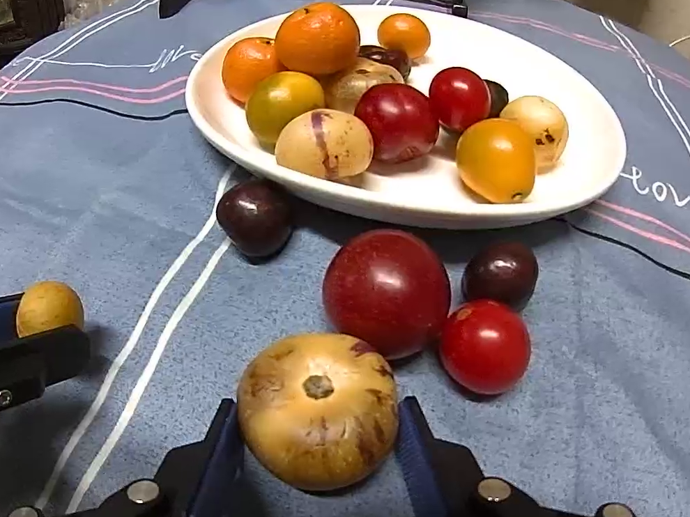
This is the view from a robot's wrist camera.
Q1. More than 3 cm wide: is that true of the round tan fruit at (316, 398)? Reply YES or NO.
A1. YES

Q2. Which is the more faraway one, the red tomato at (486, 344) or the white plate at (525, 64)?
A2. the white plate

